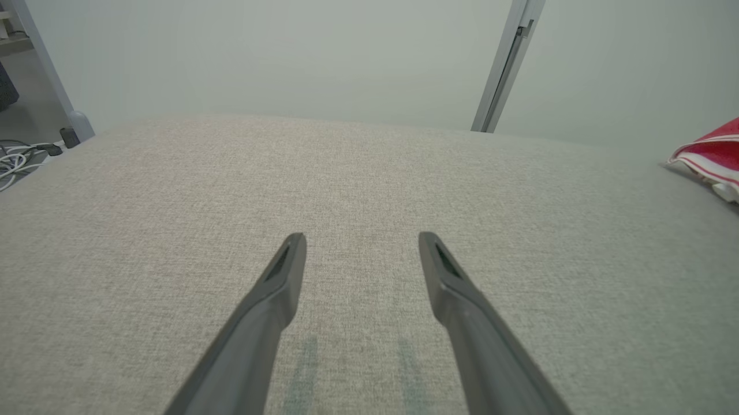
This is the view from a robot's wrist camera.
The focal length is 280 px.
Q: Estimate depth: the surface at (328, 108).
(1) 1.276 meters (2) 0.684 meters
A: 2
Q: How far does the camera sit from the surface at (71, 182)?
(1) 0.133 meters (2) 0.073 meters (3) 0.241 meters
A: 3
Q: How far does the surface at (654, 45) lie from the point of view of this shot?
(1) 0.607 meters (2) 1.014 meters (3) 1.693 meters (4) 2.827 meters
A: 1
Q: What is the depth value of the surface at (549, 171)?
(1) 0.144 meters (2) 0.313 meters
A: 2
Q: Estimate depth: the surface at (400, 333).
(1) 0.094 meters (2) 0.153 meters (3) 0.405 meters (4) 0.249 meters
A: 2
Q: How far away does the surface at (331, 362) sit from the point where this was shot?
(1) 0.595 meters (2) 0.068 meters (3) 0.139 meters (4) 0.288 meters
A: 3
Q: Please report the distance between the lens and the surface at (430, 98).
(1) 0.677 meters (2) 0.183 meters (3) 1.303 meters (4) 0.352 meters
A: 1
